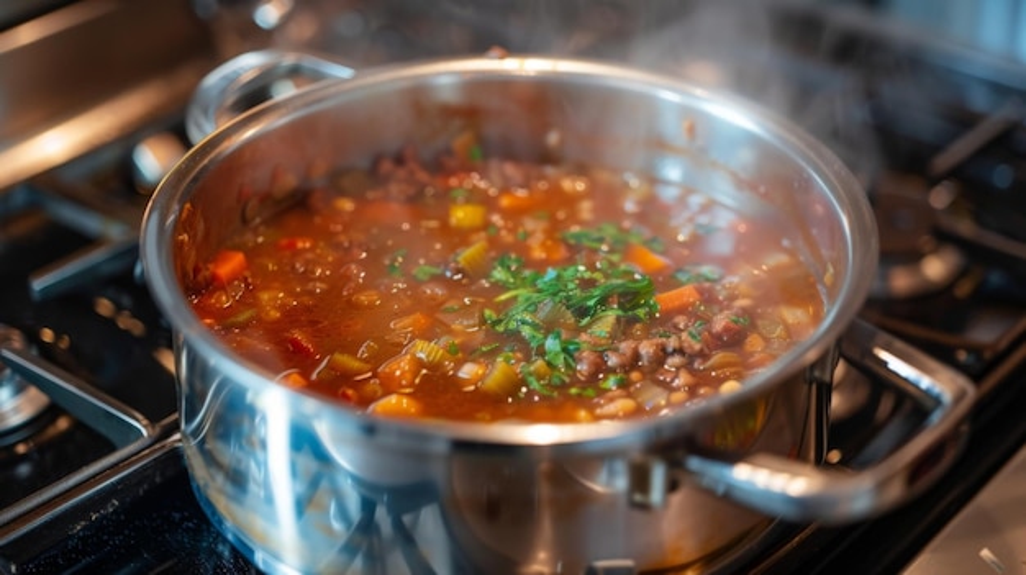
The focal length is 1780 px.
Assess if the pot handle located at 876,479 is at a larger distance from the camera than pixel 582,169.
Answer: no
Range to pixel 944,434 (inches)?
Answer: 22.2in
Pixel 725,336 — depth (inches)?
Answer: 26.6in
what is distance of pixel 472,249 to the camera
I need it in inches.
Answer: 28.7in
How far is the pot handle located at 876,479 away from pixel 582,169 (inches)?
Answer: 11.6in
